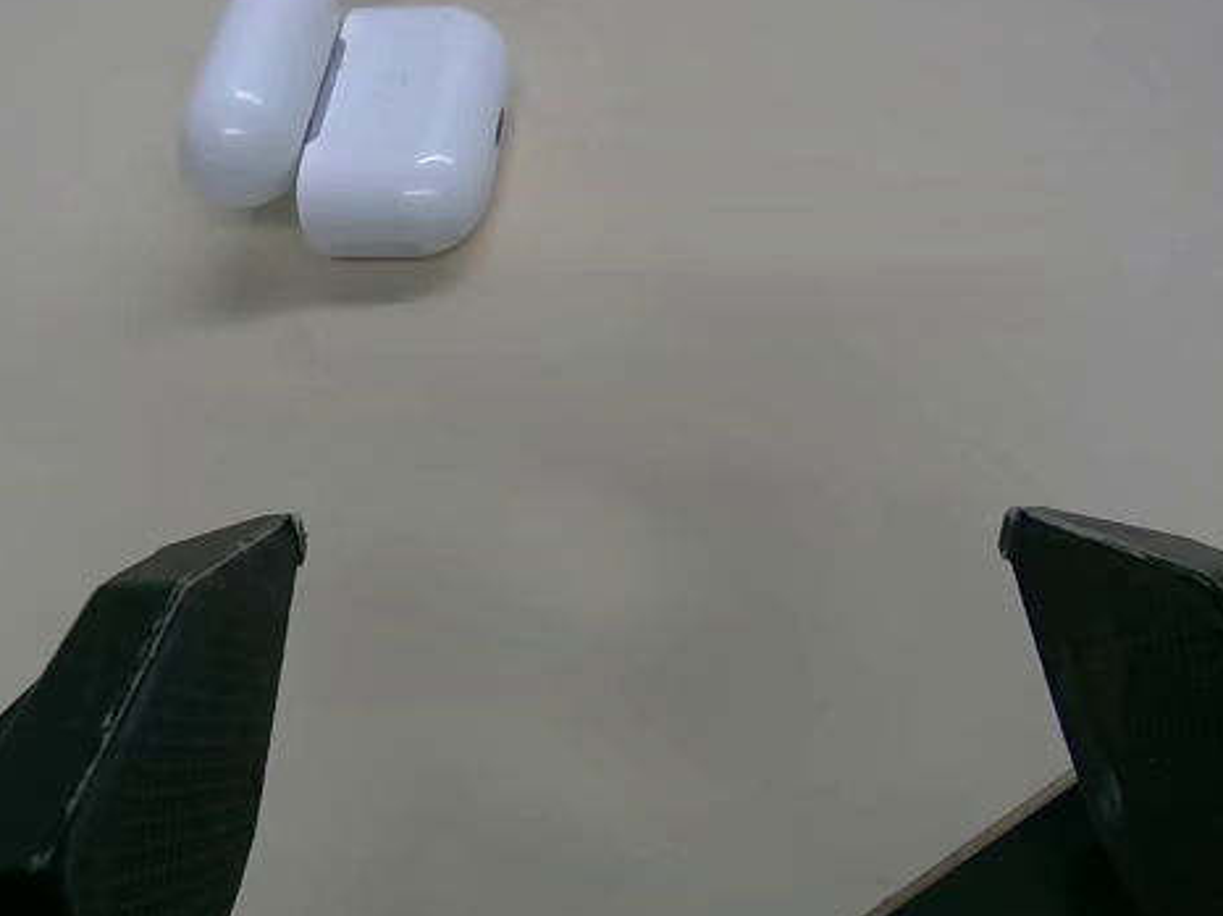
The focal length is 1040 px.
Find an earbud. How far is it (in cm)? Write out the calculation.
Location: (373, 108)
Endpoints: (202, 70), (497, 164)
Size in pixels = sqrt((497 - 202)^2 + (164 - 70)^2) = 310 px
Actual size: about 5.3 cm
Distance = focal length * actual size / size in pixels = 1040 * 5.3 / 310 = 17.8 cm
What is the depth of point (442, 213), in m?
0.18
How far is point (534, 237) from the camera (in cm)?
18.9
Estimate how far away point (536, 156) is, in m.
0.20
